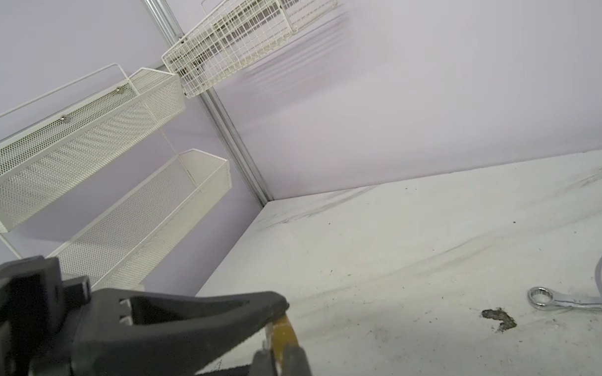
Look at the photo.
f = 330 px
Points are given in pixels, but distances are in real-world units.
1. Let me check the distance from the point at (15, 196) to the point at (6, 306). Answer in a sentence.
The vector from the point at (15, 196) to the point at (6, 306) has a length of 402 millimetres.
2. Which is closer: the point at (348, 161), the point at (591, 76)? Answer in a sentence.
Comparing the point at (348, 161) and the point at (591, 76), the smaller distance from the camera belongs to the point at (591, 76).
3. How far does the point at (506, 100) lie from the point of view of this shot? Answer in a sentence.
Seen from the camera, the point at (506, 100) lies at a depth of 519 millimetres.
4. Along the optical axis, what's the offset from the point at (15, 196) to the point at (274, 14)? Answer in a sentence.
Seen from the camera, the point at (274, 14) lies further off than the point at (15, 196) by about 205 millimetres.
5. Next: depth of the point at (95, 221) minus depth of the point at (6, 306). Answer in a sentence.
The point at (95, 221) sits deeper in the scene than the point at (6, 306), by 471 millimetres.
